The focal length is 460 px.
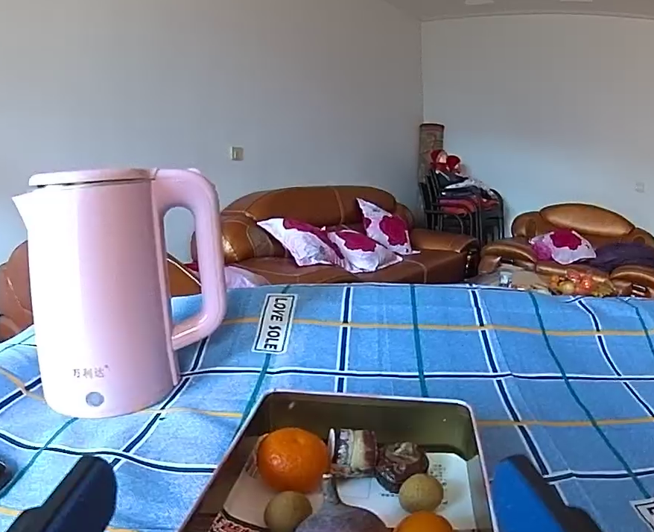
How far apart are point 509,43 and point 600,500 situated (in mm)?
4752

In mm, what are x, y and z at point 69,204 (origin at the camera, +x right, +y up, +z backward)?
(-208, 56, -328)

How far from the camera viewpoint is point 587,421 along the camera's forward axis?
34.7cm

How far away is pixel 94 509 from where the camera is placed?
0.08 m

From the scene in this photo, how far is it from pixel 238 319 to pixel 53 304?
0.22m

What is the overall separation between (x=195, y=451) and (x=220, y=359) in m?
0.16

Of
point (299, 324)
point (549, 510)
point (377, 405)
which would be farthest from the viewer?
point (299, 324)

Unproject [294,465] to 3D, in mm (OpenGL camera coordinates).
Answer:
(-19, -121, -258)

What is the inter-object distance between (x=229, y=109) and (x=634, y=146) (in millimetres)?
3490

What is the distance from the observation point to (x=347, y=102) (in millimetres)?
3682

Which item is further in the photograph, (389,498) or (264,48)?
(264,48)

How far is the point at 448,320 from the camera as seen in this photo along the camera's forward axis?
50.7 cm

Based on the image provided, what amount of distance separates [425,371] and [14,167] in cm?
219.3

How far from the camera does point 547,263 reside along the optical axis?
310.6 cm

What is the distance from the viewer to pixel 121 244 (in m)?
0.36

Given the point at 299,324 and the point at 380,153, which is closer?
the point at 299,324

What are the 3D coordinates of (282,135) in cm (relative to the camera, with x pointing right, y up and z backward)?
(-30.8, 94.1, -318.3)

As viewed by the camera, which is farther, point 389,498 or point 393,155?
point 393,155

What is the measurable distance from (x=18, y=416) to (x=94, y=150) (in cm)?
217.9

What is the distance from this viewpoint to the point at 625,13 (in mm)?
3118

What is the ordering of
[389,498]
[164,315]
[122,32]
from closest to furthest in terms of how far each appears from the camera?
[389,498], [164,315], [122,32]

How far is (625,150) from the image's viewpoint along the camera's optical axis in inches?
136.59

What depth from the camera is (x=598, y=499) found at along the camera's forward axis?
9.49 inches
